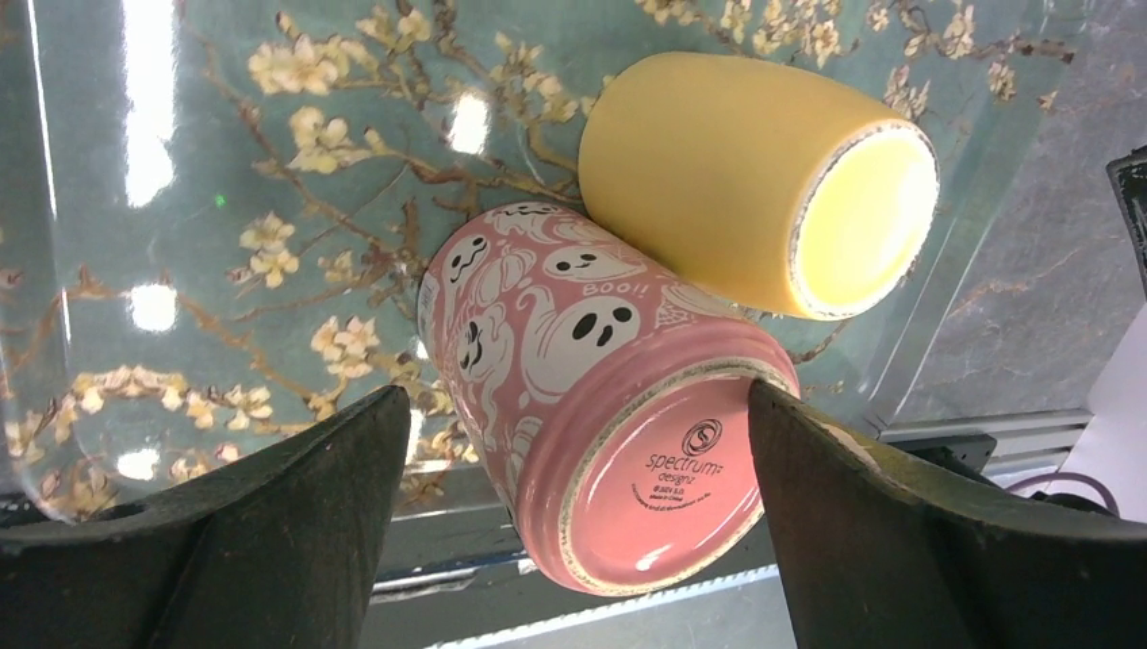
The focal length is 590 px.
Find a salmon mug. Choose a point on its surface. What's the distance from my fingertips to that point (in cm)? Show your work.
Where the fingertips would meet: pixel (575, 399), depth ≈ 14.9 cm
Salmon mug: pixel (599, 364), depth ≈ 13.2 cm
Ahead = object depth − fingertip depth = 13.2 − 14.9 = -1.7 cm
Right of the fingertips ≈ 0.6 cm
Down from the fingertips ≈ -1.0 cm
Total distance = √(ahead² + right² + down²) = √((-1.7)² + 0.6² + (-1.0)²) = 2.1 cm
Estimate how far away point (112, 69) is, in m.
0.156
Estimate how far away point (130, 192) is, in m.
0.169
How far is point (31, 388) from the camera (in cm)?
17.3
